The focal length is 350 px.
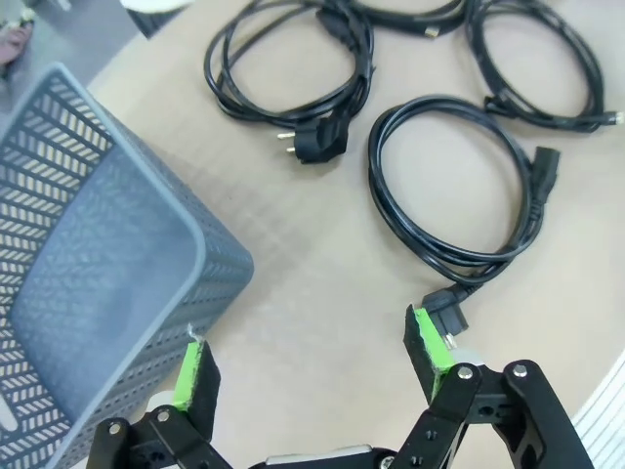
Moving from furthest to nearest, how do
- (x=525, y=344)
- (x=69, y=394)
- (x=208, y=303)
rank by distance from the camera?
(x=69, y=394)
(x=525, y=344)
(x=208, y=303)

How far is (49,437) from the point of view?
23.9 centimetres

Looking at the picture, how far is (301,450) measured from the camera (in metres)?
0.265

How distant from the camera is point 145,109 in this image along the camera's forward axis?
1.042ft

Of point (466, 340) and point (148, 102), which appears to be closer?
point (466, 340)

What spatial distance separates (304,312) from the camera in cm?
27.9

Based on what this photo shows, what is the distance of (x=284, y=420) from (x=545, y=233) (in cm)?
27.7

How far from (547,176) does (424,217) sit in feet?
0.369

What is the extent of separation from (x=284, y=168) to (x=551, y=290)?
257 mm

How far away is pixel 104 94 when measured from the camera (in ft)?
1.076

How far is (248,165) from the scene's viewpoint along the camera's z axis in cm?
29.8

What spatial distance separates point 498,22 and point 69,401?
0.611 metres

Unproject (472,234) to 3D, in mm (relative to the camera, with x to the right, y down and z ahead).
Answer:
(131, -5, 273)

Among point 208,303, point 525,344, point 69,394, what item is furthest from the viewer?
point 69,394

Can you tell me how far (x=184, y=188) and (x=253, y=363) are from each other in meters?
0.153

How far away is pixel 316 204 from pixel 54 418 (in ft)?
1.148

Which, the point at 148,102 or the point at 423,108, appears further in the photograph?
the point at 148,102

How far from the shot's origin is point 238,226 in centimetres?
29.3

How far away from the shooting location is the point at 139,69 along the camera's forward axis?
1.070 ft

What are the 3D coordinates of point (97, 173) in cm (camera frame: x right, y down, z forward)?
(-22.2, -6.8, 31.4)

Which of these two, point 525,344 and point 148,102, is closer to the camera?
point 525,344

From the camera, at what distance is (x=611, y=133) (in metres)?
0.266

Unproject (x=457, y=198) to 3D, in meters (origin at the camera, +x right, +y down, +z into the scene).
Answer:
(0.120, -0.034, 0.277)
